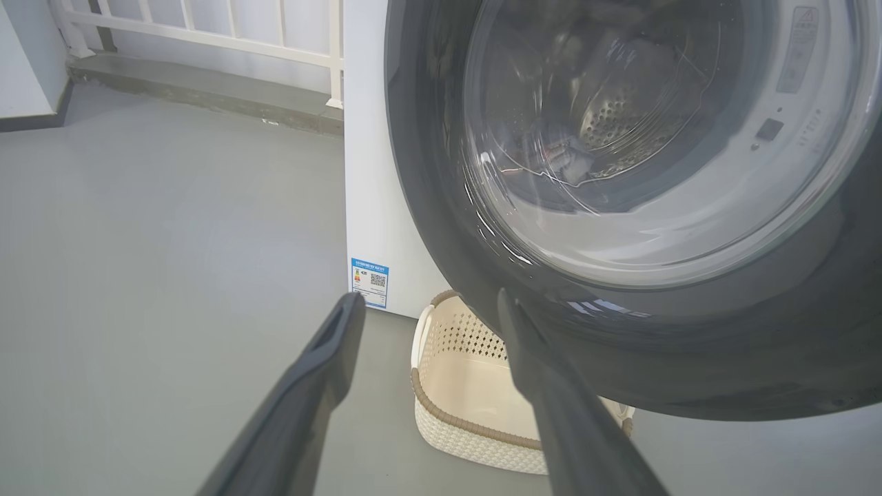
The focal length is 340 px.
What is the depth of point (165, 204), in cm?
76.4
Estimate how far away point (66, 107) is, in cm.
102.1
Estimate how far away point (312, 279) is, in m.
0.668
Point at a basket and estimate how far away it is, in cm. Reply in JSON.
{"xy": [469, 386], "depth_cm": 54.6}
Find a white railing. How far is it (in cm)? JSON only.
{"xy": [207, 34], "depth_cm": 107.1}
